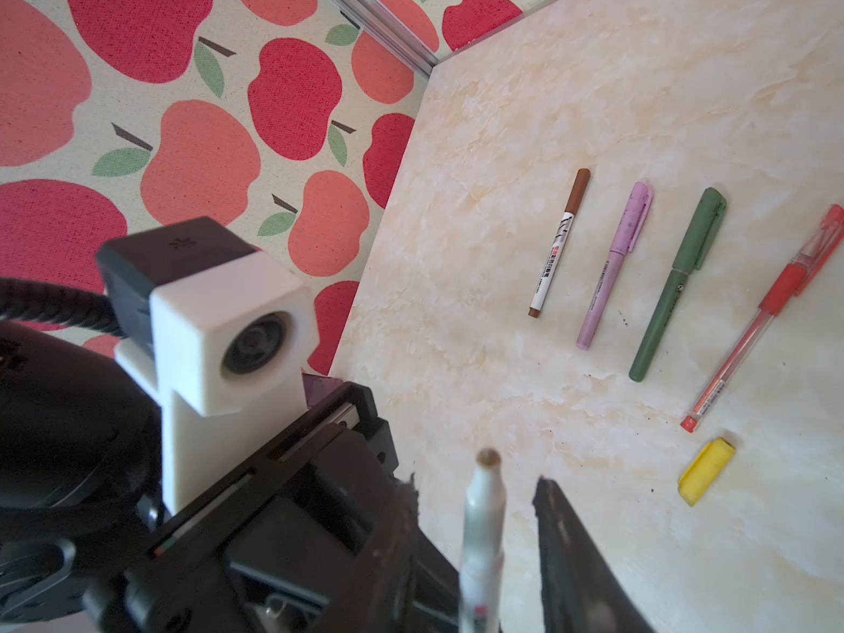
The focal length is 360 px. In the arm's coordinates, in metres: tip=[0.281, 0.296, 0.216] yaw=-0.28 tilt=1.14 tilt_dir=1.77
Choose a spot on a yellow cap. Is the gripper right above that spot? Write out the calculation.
Yellow cap: at (707, 470)
Where the gripper would land: (706, 491)
Error right in the image ≈ 0.004 m
Error up in the image ≈ 0.011 m
Image right, in the arm's axes = (cos(yaw), sin(yaw)) = (cos(-0.28), sin(-0.28)) = (0.961, -0.276)
Image up, in the arm's axes = (-sin(yaw), cos(yaw)) = (0.276, 0.961)
Move = error right × image right + error up × image up = 0.004 × (0.961, -0.276) + 0.011 × (0.276, 0.961) = (0.007, 0.009) m
Goal = tip + move = (0.281, 0.296) + (0.007, 0.009) = (0.288, 0.305) m
Distance to move = √(0.007² + 0.009²) = 0.011 m
Lined up (within 0.02 m)? 0.011 < 0.02, so yes
